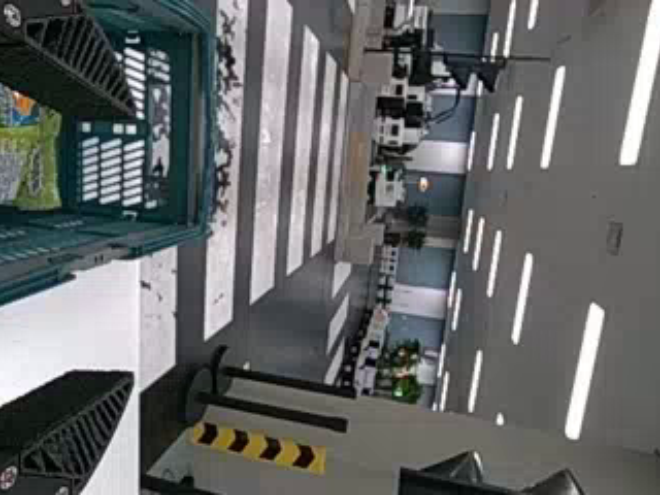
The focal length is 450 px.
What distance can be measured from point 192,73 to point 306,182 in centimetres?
413.3

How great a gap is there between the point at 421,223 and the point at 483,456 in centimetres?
1161.2

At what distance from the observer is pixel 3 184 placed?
1.123ft

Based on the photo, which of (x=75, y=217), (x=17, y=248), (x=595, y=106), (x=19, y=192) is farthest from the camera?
(x=595, y=106)

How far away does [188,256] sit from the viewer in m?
2.28

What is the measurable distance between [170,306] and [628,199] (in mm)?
3473

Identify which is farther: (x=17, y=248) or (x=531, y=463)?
(x=531, y=463)

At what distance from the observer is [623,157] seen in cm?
369.5

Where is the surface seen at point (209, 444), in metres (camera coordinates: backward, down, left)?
(-2.495, 1.120, 0.687)

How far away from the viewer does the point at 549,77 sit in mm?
6244

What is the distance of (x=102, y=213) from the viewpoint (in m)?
0.45

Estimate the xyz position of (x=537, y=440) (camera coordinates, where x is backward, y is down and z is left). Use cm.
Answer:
(-280.6, 118.1, -126.1)

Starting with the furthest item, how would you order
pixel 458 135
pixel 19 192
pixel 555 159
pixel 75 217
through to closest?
1. pixel 458 135
2. pixel 555 159
3. pixel 75 217
4. pixel 19 192

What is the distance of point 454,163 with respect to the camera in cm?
1378.7

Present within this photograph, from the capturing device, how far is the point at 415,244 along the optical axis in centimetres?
1391.8

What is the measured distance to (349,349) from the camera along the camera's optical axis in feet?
32.30

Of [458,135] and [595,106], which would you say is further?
[458,135]

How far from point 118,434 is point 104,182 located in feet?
1.16

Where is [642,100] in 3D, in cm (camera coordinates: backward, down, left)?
(-351.3, -112.0, -235.8)

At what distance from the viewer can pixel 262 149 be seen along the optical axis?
315.7 centimetres

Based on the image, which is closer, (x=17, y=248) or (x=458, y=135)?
(x=17, y=248)

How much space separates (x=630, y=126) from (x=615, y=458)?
8.169 feet

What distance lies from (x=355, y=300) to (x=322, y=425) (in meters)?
7.91
